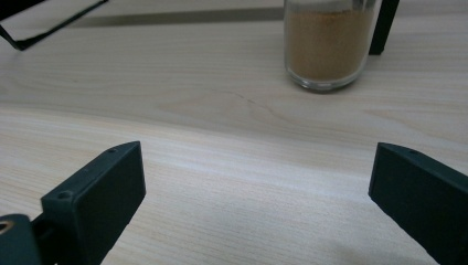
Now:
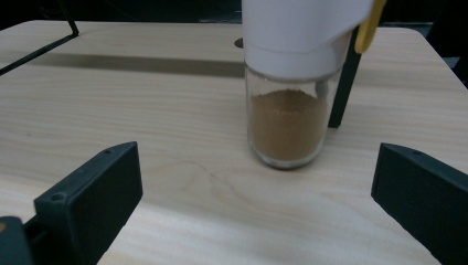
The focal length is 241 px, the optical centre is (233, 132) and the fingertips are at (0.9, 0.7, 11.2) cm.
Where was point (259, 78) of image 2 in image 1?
out of view
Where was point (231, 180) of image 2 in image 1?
[269, 104]
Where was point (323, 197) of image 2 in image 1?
[368, 113]
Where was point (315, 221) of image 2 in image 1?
[358, 133]
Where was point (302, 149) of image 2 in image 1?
[343, 66]
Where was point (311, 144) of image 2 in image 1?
[353, 59]
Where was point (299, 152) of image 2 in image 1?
[340, 70]
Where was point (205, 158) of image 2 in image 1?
[242, 88]
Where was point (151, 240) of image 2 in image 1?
[193, 154]
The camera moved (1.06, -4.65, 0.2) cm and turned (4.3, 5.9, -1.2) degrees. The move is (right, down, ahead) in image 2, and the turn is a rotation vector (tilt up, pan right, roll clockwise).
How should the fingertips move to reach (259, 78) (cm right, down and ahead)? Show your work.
In image 1: out of view, so can't triangulate
Depth by eye ≈ 16.4 cm
Right of the camera = (x − centre x) × depth / focal length = (259 − 233) × 16.4 / 241 = 1.8 cm
Down from the camera = (y − centre y) × depth / focal length = (78 − 132) × 16.4 / 241 = -3.7 cm
From the fingertips = (right, down, depth) − fingertips = (1.8, -3.7, 16.4) − (0.9, 0.7, 11.2) = (0.9, -4.4, 5.2) cm
Is that point where the fingertips would close? no
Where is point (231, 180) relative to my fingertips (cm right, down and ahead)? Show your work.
In image 1: (269, 104)
Lens distortion: small
Corrected for the turn = (269, 104) rotated by (-4.3, -5.9, 1.2) degrees = (244, 123)
Parallax in y = 123 − 180 = -57 px
Pixels from centre = 123 − 132 = -9 px
Depth = (focal length × move down − pixels from centre × move ahead) / parallax = (241 × (-4.65) − (-9) × 0.2) / (-57) = (-1120.65 − (-1.8)) / (-57) = -1118.85 / (-57) = 19.6 cm
Right of the camera = (x − centre x) × depth / focal length = (231 − 233) × 19.6 / 241 = -0.2 cm
Down from the camera = (y − centre y) × depth / focal length = (180 − 132) × 19.6 / 241 = 3.9 cm
From the fingertips = (right, down, depth) − fingertips = (-0.2, 3.9, 19.6) − (0.9, 0.7, 11.2) = (-1.1, 3.2, 8.4) cm
Is that point where the fingertips would close? no
